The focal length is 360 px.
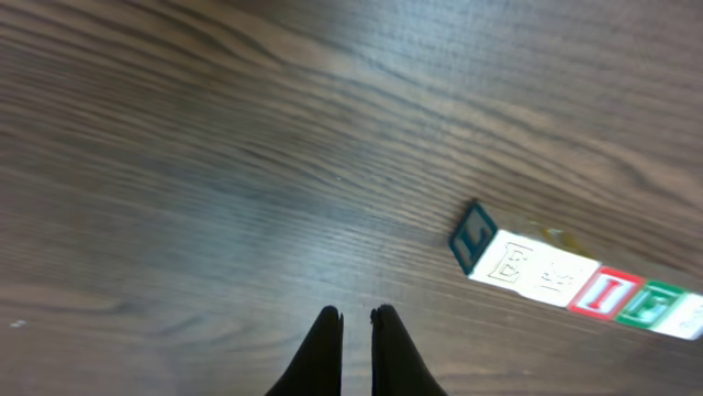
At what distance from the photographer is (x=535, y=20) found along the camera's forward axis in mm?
148

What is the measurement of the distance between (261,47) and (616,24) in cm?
15.1

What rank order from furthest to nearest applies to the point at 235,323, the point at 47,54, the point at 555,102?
the point at 235,323 > the point at 555,102 > the point at 47,54

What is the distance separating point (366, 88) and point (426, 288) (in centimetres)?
12.0

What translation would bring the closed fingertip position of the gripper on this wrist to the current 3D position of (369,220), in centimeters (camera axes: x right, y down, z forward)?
(0.9, -2.3, 9.0)

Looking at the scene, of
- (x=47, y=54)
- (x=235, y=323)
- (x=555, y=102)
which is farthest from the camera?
(x=235, y=323)

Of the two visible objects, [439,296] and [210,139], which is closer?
[210,139]

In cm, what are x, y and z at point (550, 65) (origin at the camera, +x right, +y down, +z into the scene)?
(8.8, -5.9, 15.7)

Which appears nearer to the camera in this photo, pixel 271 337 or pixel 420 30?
pixel 420 30

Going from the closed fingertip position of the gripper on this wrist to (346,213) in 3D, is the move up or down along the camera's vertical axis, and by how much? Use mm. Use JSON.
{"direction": "up", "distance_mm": 26}

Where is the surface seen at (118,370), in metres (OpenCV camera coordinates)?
(-0.146, 0.106, 0.219)

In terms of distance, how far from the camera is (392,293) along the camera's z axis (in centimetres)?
20.9

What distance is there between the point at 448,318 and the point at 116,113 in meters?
0.21

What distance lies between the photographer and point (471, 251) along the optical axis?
17.3cm

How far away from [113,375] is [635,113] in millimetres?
328

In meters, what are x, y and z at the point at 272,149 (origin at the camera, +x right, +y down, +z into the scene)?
(-0.037, -0.023, 0.164)

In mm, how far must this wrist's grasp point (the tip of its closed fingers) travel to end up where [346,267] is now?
103

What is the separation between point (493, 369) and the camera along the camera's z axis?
0.817 feet

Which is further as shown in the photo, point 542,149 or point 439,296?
point 439,296

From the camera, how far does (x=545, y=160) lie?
178 millimetres

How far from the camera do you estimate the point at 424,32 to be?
0.15 m

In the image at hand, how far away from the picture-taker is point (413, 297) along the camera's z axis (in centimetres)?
21.2

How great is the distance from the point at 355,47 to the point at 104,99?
0.351ft

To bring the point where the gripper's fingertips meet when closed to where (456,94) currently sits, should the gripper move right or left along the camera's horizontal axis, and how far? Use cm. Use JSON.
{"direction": "right", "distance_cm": 4.7}

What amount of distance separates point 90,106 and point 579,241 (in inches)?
9.75

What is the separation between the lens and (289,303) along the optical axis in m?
0.21

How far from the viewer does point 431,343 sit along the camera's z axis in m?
0.23
